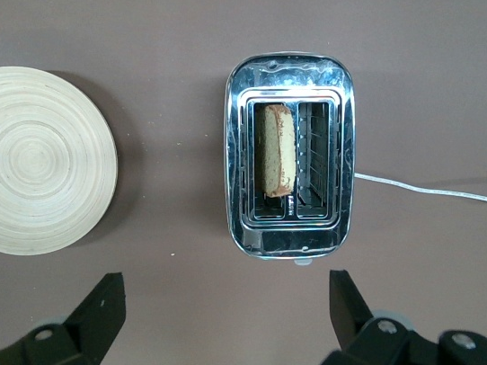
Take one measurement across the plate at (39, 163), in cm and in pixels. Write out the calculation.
Real span ≈ 29.7 cm
Opposite edges: (39, 70), (39, 253)
Apparent span = 253 − 70 = 183 px
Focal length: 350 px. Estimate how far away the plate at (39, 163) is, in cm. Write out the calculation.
Depth = focal length × real span / apparent span = 350 × 29.7 / 183 = 56.8 cm
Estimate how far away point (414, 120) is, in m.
0.589
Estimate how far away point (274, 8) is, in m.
0.562
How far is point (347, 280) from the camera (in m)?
0.134
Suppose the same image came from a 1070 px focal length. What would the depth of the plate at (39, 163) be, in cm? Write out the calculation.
Depth = focal length × real span / apparent span = 1070 × 29.7 / 183 = 173.7 cm
